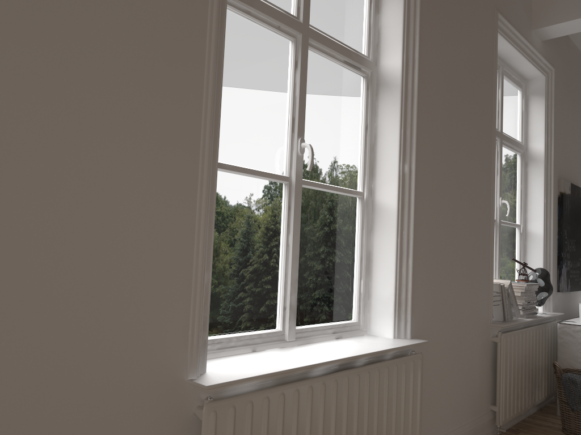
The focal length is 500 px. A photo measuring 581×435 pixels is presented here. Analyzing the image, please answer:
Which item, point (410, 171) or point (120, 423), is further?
point (410, 171)

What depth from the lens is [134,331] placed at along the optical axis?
129cm

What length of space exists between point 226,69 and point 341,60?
2.24ft

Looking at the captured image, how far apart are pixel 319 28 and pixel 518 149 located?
2426 millimetres

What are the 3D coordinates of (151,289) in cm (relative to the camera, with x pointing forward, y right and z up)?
(133, -37, -19)

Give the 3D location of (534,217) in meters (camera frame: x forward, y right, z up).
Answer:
(3.96, 1.92, 0.00)

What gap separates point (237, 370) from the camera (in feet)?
5.06

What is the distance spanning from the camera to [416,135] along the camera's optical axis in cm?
236

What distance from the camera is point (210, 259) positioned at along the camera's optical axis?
1.50 meters

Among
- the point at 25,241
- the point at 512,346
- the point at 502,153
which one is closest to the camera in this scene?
the point at 25,241

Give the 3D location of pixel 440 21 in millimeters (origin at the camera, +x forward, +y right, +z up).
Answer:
(2575, 765, 1003)

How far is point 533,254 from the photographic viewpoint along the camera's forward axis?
12.9 feet

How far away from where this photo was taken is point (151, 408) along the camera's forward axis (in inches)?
52.2

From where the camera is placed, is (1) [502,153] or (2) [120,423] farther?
(1) [502,153]

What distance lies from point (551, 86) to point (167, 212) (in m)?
3.72

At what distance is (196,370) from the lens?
55.7 inches

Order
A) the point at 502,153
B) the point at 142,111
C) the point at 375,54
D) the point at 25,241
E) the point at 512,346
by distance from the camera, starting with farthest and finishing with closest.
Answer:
1. the point at 502,153
2. the point at 512,346
3. the point at 375,54
4. the point at 142,111
5. the point at 25,241

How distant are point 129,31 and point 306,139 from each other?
3.16 feet

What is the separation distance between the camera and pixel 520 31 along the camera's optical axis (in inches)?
136

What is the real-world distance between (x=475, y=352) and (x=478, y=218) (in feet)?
2.49

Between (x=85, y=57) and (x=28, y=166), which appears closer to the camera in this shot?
(x=28, y=166)

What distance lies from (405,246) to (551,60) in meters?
2.67

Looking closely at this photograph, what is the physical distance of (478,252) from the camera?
2.89 meters
